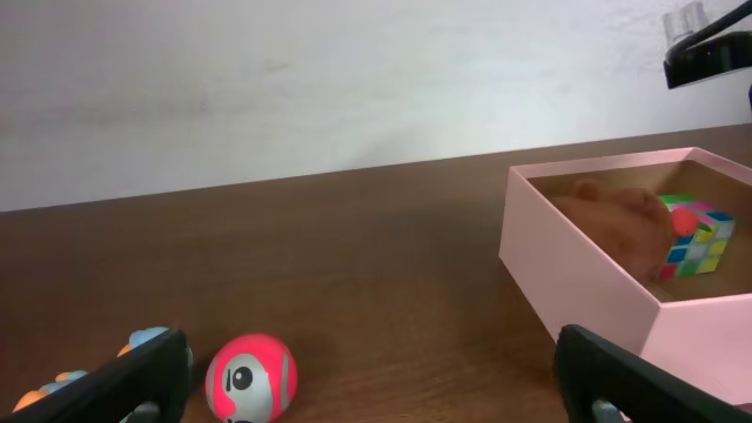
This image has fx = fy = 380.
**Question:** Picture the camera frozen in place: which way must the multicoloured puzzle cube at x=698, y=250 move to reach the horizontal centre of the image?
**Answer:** left

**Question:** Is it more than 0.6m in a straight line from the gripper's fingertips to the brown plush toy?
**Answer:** no

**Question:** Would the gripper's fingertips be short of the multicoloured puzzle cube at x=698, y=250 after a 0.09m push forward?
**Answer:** yes

